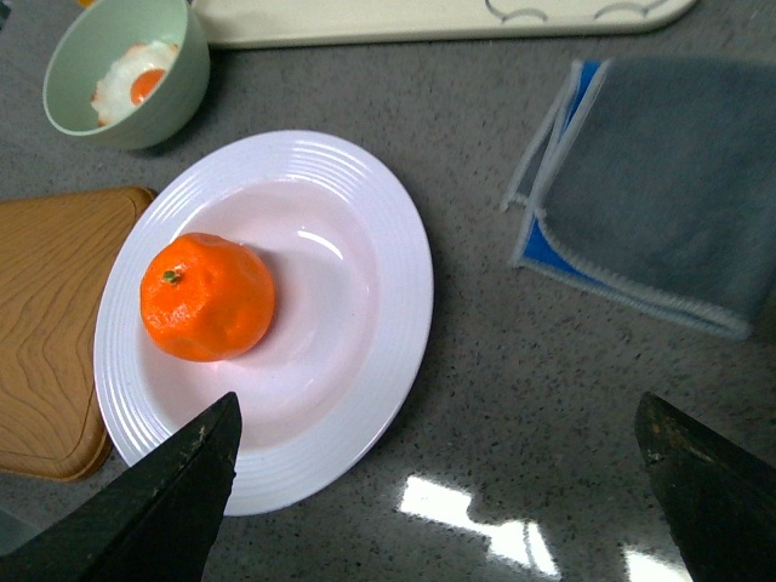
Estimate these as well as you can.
Pushing the orange at 206,287 to the wooden board at 61,243 moves it, in depth from the camera, farther
For horizontal centring in the image, the orange at 206,287 has to move to the right.
Since the plate at 332,223 won't move, the orange at 206,287 must go to the right in the image to meet it.
